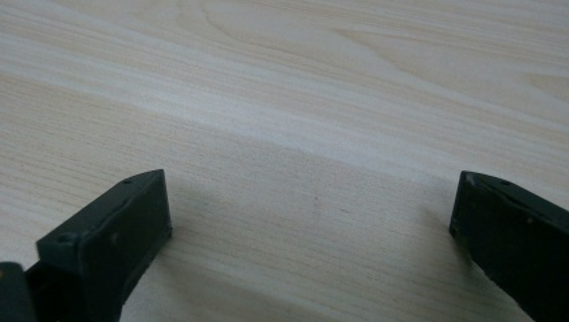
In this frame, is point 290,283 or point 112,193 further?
point 290,283

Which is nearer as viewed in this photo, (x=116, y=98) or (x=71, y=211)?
(x=71, y=211)

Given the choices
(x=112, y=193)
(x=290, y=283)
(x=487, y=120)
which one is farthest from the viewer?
(x=487, y=120)

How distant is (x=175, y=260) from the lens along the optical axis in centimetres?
9.3

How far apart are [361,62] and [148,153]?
0.321ft

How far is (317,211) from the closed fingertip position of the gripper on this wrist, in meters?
0.02

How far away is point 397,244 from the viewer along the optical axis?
0.10 metres

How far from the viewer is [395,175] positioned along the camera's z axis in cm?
10.6

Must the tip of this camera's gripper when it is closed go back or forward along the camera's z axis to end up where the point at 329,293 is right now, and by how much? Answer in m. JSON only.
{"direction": "back", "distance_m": 0.024}

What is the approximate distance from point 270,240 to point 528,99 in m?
0.12

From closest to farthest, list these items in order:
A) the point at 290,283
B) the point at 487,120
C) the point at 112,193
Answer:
the point at 112,193 < the point at 290,283 < the point at 487,120

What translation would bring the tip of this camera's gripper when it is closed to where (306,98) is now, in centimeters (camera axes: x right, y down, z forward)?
(0.1, -3.2, 0.9)

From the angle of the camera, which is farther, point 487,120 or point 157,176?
point 487,120

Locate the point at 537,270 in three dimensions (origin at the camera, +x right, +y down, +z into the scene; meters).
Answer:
(0.053, 0.023, 0.061)

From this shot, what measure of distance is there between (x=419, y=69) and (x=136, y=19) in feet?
0.45

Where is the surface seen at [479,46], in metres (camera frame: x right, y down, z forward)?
(0.092, -0.054, 0.136)

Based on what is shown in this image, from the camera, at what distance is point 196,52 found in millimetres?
133

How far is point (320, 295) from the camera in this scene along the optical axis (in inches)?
3.49

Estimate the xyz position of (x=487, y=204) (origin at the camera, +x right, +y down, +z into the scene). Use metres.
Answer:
(0.050, 0.011, 0.072)

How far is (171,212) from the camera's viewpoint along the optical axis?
0.10 metres

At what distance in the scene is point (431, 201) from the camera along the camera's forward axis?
10.2 centimetres

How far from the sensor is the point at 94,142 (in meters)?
0.11

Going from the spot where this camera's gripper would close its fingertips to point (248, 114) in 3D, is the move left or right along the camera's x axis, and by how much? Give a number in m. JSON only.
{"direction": "left", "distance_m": 0.023}

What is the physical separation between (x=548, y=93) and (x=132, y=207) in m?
0.16

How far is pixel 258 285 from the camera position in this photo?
9.0cm

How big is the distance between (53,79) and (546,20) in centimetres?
23.4

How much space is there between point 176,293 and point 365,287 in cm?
5.8
